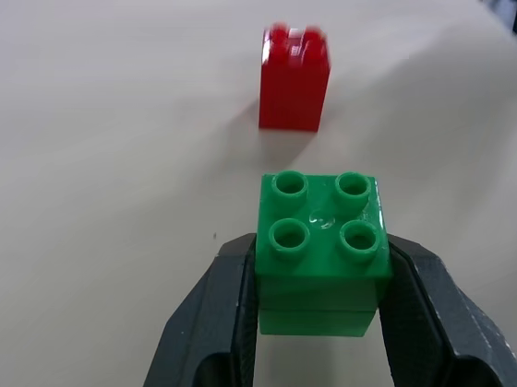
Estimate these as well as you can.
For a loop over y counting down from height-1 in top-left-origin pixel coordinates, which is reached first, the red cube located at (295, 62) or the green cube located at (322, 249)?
the green cube
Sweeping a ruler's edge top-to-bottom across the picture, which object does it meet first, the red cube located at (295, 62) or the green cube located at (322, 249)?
the red cube
